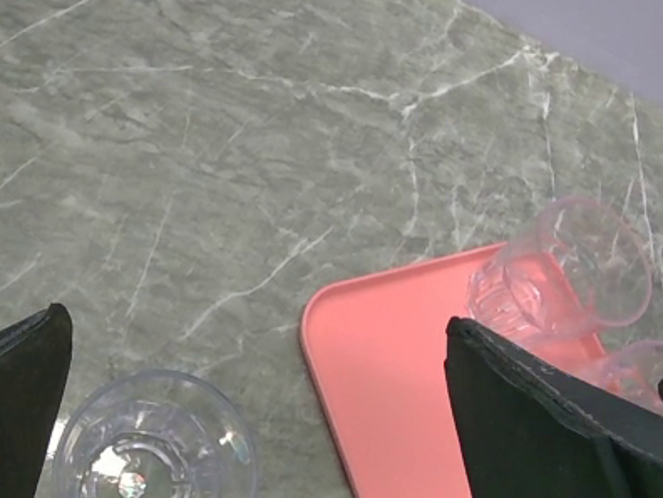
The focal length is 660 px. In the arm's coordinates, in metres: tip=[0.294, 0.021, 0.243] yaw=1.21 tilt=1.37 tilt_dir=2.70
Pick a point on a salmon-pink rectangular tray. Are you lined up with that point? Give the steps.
Salmon-pink rectangular tray: at (372, 331)
Going straight down, the gripper lands at: (123, 472)
Error right in the picture ≈ 0.147 m
Error up in the picture ≈ 0.095 m
Picture right, in the arm's axes = (cos(yaw), sin(yaw)) = (cos(1.21), sin(1.21)) = (0.353, 0.936)
Picture up, in the arm's axes = (-sin(yaw), cos(yaw)) = (-0.936, 0.353)
Move = error right · picture right + error up · picture up = 0.147 · (0.353, 0.936) + 0.095 · (-0.936, 0.353) = (-0.037, 0.171) m
Goal = tip + move = (0.294, 0.021) + (-0.037, 0.171) = (0.257, 0.192) m
Length of the move = √((-0.037)² + 0.171²) = 0.175 m
Lined up (within 0.02 m)? 0.175 ≥ 0.02, so no
